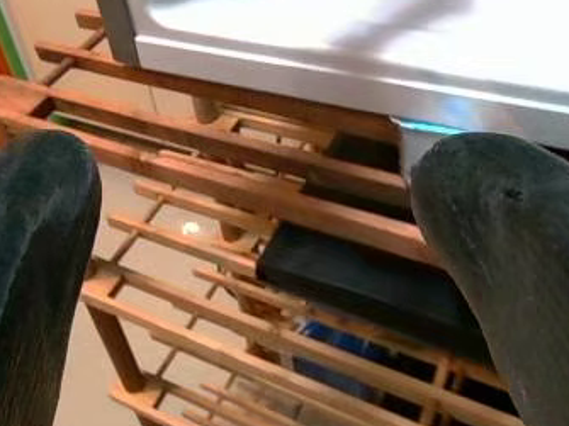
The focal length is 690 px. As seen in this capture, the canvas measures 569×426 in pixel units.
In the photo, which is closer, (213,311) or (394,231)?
(394,231)

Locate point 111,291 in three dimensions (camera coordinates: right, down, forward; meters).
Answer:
(-0.147, 0.066, 0.581)

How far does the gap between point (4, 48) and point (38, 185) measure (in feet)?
3.80

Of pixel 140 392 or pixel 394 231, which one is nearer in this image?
pixel 394 231

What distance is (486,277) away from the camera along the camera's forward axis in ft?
0.29

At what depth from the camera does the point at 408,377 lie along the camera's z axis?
18.23 inches

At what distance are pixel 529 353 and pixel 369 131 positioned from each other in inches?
11.43

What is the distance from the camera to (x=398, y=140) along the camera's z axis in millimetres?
358

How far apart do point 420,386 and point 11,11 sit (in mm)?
938

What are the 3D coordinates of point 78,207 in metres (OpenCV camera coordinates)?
(-0.026, -0.001, 0.086)

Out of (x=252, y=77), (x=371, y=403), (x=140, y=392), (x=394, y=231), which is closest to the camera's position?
(x=394, y=231)

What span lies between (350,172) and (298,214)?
0.109 ft

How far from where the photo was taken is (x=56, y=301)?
0.255 ft

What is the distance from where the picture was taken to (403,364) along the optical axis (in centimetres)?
49.3

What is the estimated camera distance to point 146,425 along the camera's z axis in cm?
76.6

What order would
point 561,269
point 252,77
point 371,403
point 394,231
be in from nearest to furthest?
1. point 561,269
2. point 394,231
3. point 252,77
4. point 371,403

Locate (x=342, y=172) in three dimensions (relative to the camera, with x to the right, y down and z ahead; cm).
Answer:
(2.9, -2.1, 34.2)

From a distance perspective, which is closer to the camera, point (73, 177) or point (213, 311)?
point (73, 177)

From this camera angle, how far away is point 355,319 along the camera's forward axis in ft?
1.66

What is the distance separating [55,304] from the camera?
77 mm

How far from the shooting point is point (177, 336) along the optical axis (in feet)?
1.76

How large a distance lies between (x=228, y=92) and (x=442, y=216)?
12.52 inches

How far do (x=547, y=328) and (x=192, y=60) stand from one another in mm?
340
